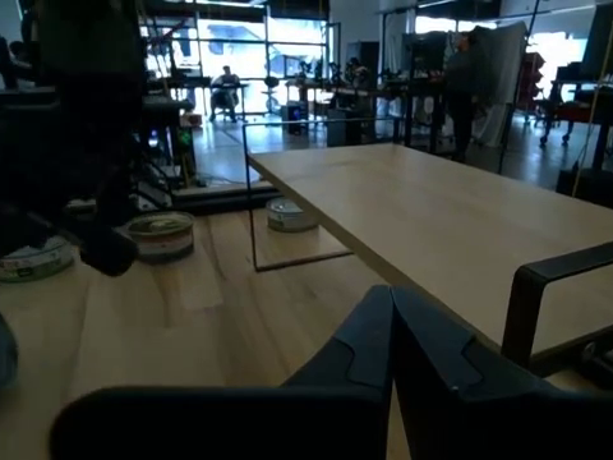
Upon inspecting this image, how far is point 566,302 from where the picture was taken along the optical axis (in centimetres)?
16.3

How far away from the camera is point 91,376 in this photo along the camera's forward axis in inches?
14.04

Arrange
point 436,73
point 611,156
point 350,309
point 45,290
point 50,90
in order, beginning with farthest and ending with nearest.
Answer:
point 436,73
point 611,156
point 45,290
point 350,309
point 50,90

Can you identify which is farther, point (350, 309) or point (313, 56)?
point (313, 56)

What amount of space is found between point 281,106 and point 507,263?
3.689m

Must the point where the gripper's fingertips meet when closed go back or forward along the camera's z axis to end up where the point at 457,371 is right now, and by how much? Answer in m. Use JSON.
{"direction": "back", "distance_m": 0.047}

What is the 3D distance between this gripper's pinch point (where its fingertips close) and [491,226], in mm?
177

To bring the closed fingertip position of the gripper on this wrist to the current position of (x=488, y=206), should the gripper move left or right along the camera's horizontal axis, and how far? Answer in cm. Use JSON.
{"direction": "right", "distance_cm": 11.4}

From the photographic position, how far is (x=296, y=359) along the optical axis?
1.184ft

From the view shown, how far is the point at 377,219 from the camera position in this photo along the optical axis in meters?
0.272

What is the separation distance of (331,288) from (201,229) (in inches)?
11.13

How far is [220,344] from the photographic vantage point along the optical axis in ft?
1.277

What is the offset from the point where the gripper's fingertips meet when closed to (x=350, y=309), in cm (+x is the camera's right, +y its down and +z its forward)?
(2.5, 6.5, 32.5)

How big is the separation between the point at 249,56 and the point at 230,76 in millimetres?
251

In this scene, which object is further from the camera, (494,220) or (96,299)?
(96,299)

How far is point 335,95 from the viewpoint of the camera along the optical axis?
3768 mm

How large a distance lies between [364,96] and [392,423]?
3691 millimetres

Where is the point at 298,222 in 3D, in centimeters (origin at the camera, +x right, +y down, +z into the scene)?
(-1.1, -1.1, 64.5)

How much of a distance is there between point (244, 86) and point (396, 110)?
4.356 ft

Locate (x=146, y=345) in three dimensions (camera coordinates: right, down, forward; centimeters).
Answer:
(-14.6, 10.6, 39.4)

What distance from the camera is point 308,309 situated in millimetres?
437

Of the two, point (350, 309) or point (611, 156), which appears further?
point (611, 156)

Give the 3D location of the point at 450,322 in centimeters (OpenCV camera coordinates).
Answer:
(2.8, 1.8, 7.9)

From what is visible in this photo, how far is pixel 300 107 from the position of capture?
3705 mm

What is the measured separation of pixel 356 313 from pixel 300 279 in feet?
1.366

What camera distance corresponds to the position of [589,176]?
1.996 m

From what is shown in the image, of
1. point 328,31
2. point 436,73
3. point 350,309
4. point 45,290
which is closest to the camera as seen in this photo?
point 350,309
